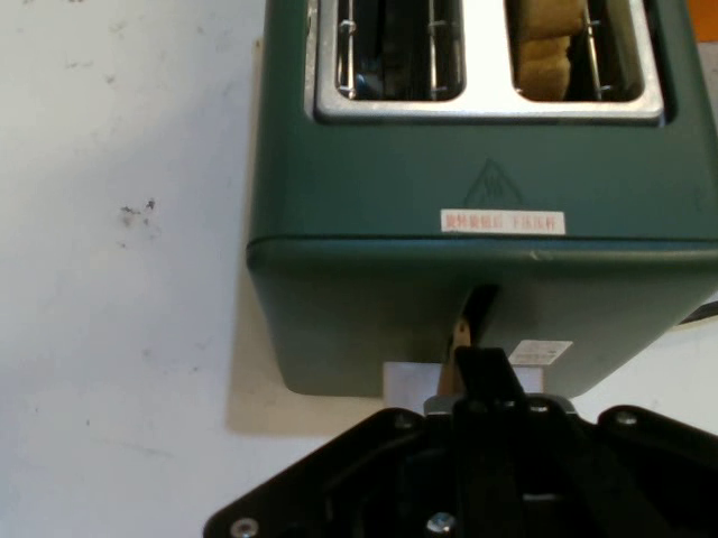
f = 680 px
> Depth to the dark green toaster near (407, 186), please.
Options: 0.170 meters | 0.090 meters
0.170 meters
